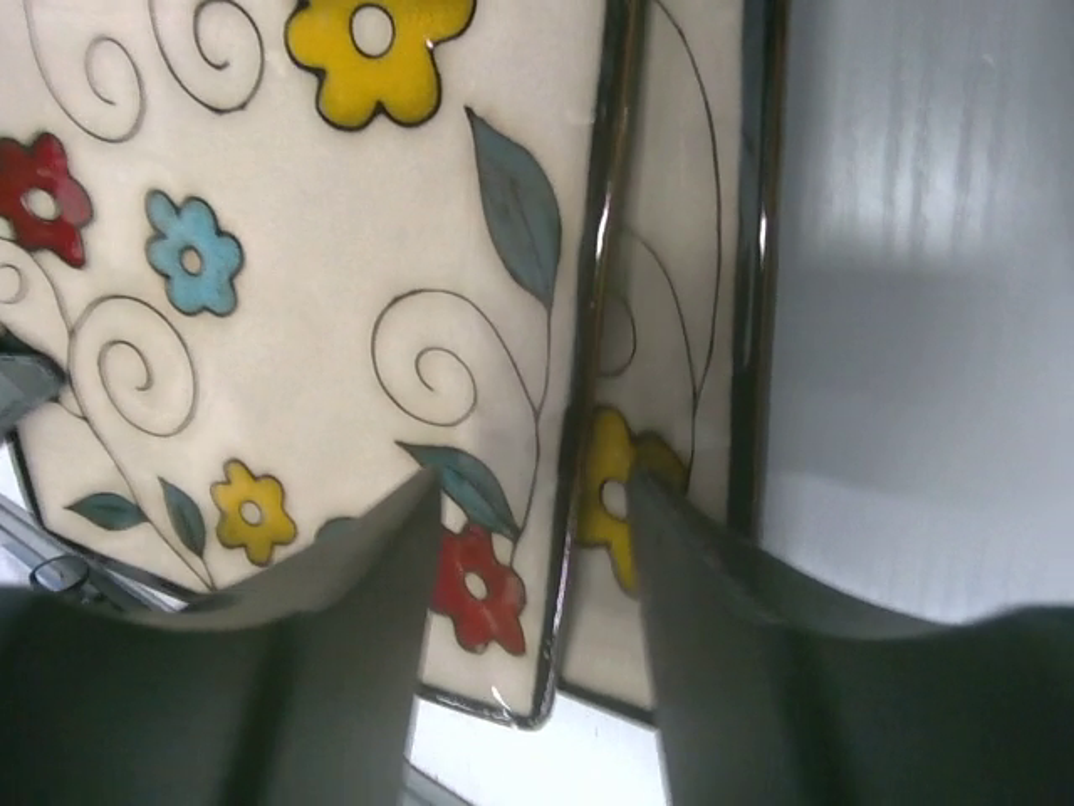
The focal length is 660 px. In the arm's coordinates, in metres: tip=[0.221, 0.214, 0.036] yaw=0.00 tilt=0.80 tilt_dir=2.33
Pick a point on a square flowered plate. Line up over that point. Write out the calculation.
Square flowered plate: pixel (299, 247)
Spot straight below the gripper: (560, 471)
Gap right in the image ≈ -0.072 m
Gap up in the image ≈ 0.050 m
Image right, in the arm's axes = (cos(yaw), sin(yaw)) = (cos(0.00), sin(0.00)) = (1.000, 0.000)
Image up, in the arm's axes = (-sin(yaw), cos(yaw)) = (0.000, 1.000)
Move = gap right × image right + gap up × image up = -0.072 × (1.000, 0.000) + 0.050 × (0.000, 1.000) = (-0.072, 0.050) m
New position = tip + move = (0.221, 0.214) + (-0.072, 0.050) = (0.149, 0.264) m
Length of the move = √((-0.072)² + 0.050²) = 0.088 m
Lined up to begin with (within 0.02 m)? 0.088 ≥ 0.02, so no
